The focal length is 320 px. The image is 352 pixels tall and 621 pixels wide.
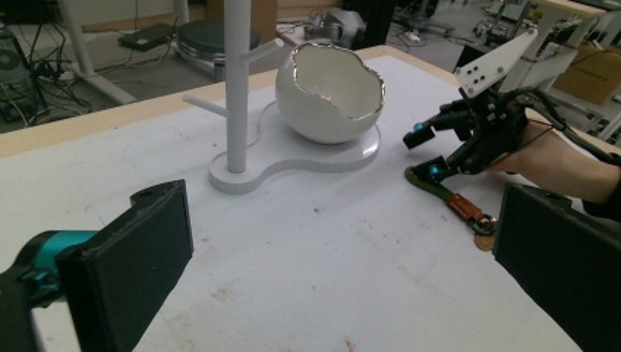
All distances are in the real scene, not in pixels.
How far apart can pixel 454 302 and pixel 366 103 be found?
24.8 cm

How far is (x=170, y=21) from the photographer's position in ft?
7.25

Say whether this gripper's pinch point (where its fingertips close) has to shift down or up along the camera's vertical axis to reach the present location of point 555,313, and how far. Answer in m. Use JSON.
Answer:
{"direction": "down", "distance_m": 0.024}

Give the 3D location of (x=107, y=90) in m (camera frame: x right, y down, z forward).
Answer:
(-0.954, -0.404, 1.483)

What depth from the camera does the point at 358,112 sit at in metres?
0.41

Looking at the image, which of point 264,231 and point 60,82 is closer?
point 264,231

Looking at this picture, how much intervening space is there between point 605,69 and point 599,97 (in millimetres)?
209

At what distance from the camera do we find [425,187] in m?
0.39

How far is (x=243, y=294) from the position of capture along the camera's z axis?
258 mm

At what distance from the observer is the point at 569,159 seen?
0.35 m

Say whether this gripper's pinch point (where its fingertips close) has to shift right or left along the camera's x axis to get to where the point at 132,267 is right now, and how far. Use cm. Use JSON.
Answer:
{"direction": "left", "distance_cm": 4.4}

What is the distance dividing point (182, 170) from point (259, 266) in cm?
14.9

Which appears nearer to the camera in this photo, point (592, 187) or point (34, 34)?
point (592, 187)

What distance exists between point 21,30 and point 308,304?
264.5cm

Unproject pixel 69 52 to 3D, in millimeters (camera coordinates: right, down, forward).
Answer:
(-1321, -679, 1727)

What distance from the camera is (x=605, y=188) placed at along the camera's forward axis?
13.58 inches

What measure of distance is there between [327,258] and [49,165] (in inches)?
11.97

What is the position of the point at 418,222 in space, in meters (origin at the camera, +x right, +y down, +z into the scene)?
(0.118, 0.050, 0.348)

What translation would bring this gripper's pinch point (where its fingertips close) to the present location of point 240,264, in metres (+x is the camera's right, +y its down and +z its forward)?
(-0.071, 0.070, 0.164)

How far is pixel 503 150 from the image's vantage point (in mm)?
355

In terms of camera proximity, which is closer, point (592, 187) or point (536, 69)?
point (592, 187)

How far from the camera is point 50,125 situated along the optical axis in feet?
1.29

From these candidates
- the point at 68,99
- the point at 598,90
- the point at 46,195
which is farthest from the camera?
the point at 598,90

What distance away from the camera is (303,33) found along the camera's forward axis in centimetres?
268.4

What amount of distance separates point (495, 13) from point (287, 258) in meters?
4.81

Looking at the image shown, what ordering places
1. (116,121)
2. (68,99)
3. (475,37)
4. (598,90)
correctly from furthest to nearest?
(475,37) → (598,90) → (68,99) → (116,121)

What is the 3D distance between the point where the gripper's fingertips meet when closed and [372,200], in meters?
0.26
